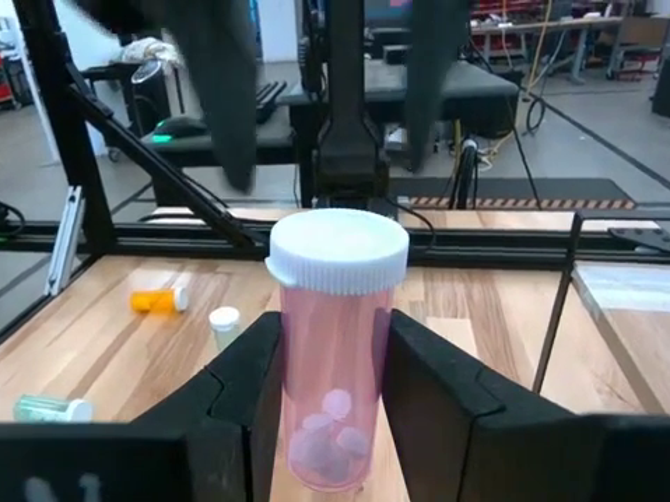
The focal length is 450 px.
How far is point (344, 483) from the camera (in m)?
0.101
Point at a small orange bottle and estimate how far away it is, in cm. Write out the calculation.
Position in the image: (148, 301)
Edge pixels: (129, 299), (188, 299)
Span in the image = 188 − 129 = 59 px
Physical span ≈ 7.0 cm
Depth = focal length × physical span ÷ span in the image = 450 × 7.0 ÷ 59 = 53.4 cm
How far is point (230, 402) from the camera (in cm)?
6.4
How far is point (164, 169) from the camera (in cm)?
58.0
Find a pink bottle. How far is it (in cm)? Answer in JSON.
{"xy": [339, 249], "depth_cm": 8.1}
